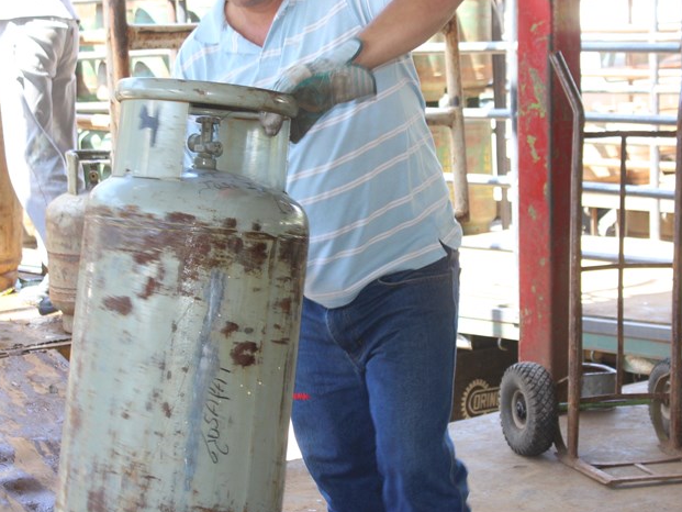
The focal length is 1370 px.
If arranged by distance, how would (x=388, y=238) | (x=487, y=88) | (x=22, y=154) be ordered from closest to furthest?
(x=388, y=238) → (x=22, y=154) → (x=487, y=88)

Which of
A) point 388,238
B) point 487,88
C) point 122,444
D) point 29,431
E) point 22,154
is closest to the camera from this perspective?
point 122,444

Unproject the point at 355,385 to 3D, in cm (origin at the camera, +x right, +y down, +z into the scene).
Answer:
(3, 28, 301)

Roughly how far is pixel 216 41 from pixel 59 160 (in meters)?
2.96

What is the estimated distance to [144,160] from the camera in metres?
2.38

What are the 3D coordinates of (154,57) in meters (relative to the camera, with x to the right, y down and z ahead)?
(-1.52, -1.61, 11.13)

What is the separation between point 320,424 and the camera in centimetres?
306

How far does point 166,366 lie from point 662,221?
8.73 m

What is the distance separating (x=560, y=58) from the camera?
15.4ft

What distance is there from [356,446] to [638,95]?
35.7ft

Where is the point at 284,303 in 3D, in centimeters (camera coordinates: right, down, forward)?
(-10, 8, 238)

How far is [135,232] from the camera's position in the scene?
7.57ft

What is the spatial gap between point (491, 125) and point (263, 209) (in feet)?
26.3

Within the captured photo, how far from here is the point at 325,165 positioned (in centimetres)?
287

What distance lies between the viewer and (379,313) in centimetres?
287

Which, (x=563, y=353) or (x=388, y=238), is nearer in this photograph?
(x=388, y=238)

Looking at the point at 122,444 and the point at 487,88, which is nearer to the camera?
the point at 122,444

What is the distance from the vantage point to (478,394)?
694 cm

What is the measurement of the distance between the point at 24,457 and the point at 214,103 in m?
2.20

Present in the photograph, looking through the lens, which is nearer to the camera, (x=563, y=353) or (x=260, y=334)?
(x=260, y=334)

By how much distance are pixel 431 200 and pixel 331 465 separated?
2.09 ft

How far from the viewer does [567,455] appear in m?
4.77

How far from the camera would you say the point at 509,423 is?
486 centimetres
